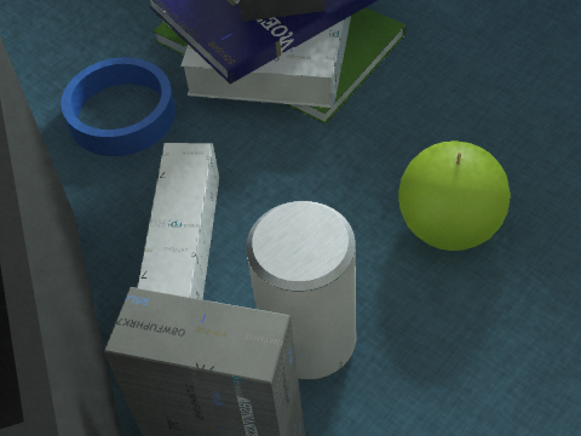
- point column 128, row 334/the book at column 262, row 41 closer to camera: point column 128, row 334
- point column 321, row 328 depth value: 22.7 inches
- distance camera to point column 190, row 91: 30.8 inches
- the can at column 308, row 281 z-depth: 21.1 inches
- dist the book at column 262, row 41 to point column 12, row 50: 10.0 inches
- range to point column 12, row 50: 33.5 inches
